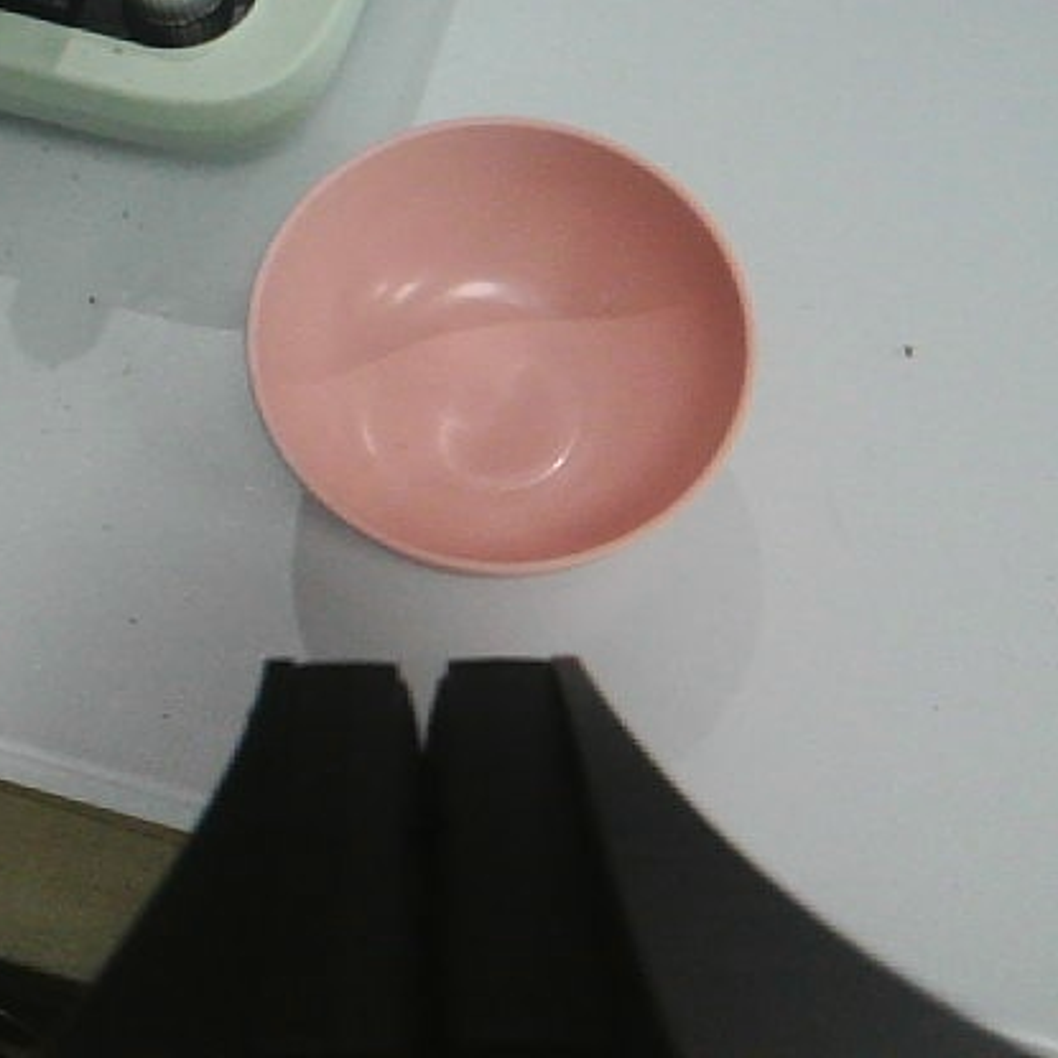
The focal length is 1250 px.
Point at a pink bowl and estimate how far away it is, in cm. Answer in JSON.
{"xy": [500, 325], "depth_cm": 38.9}
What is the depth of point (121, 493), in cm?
38.0
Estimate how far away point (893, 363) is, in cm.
39.4
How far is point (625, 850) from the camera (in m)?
0.08
